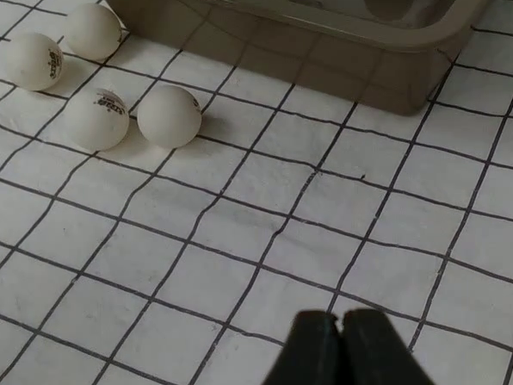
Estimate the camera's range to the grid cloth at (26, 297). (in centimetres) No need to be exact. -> Approx. 45 cm.
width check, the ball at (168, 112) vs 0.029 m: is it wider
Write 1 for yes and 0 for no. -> 1
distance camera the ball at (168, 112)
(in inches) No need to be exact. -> Approx. 20 in.
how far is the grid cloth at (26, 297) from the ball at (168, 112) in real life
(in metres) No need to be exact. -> Approx. 0.14 m.
